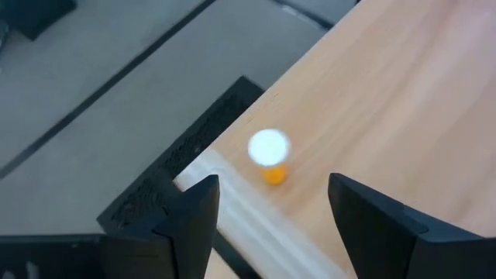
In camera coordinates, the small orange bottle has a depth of 7 inches.
